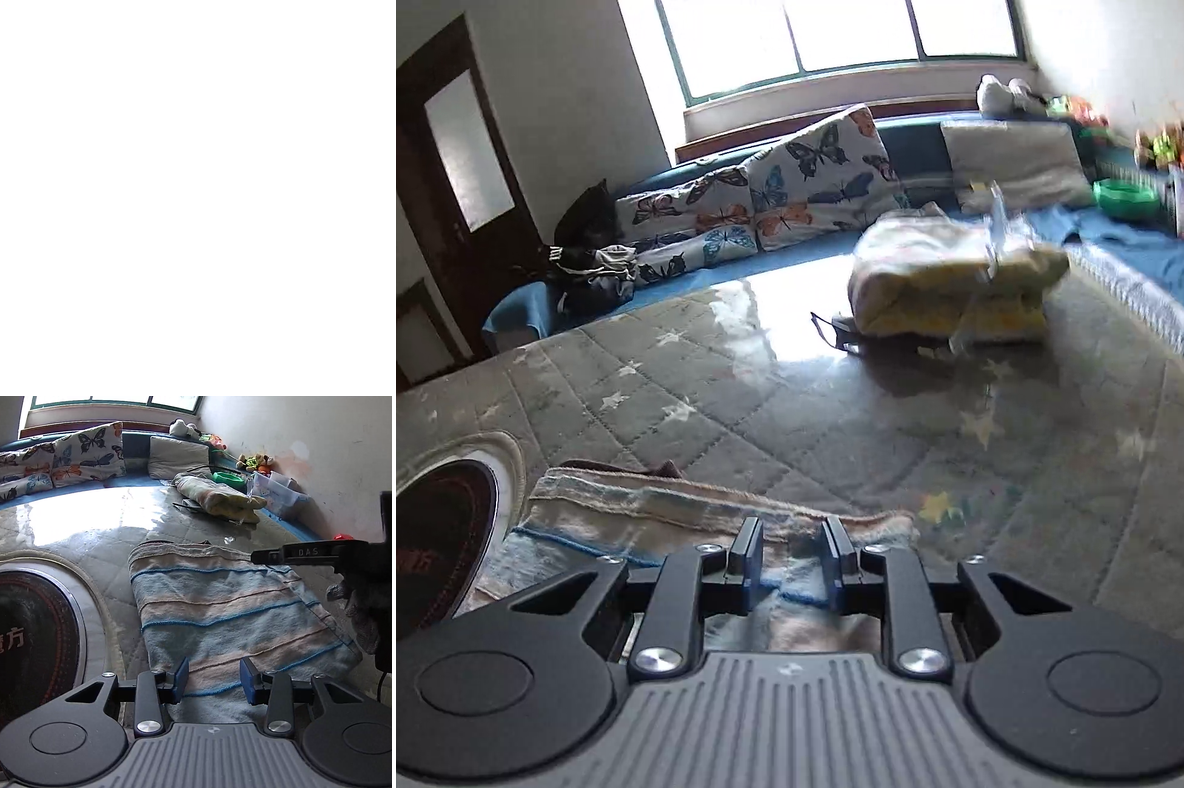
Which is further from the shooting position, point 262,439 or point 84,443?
point 262,439

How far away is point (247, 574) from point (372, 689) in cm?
23.1

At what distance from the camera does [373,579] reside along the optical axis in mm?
152

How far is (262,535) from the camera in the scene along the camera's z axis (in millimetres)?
433

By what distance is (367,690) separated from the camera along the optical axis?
7.94 inches

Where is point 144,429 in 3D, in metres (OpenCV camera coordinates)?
(-0.528, -1.570, 1.704)

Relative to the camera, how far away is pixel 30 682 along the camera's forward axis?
5.39 inches

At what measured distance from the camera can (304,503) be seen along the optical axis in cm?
150.4

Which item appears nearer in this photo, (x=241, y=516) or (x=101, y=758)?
(x=101, y=758)

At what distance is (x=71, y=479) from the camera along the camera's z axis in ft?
4.129

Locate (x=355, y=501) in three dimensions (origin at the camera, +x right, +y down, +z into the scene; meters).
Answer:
(1.127, -0.689, 1.222)

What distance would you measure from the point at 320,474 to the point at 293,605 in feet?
5.646

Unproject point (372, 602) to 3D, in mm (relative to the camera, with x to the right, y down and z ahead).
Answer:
(156, 7, 155)

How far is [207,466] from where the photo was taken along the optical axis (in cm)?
181.9

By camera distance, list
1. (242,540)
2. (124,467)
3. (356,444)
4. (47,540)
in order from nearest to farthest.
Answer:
(47,540) < (242,540) < (356,444) < (124,467)

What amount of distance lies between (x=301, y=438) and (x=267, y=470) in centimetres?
44.4

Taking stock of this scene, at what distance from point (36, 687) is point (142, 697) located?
12.9 centimetres

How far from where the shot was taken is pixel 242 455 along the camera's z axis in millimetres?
1808

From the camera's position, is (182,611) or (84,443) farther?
(84,443)

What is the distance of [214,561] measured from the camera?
0.257m

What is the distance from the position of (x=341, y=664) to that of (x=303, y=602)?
0.278 feet

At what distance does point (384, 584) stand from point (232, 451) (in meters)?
2.395

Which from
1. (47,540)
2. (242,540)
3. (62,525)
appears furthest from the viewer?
(242,540)
